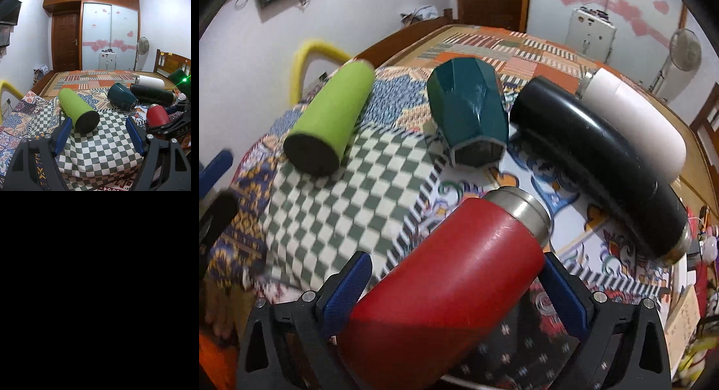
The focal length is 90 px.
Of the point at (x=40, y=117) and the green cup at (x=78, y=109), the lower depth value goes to the green cup at (x=78, y=109).
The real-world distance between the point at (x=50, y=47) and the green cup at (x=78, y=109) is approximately 286.4 cm.
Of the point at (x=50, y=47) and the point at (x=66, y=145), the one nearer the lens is the point at (x=66, y=145).
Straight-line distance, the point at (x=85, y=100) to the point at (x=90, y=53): 196.0 cm.
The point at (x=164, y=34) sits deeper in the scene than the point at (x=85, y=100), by 66.2 cm.
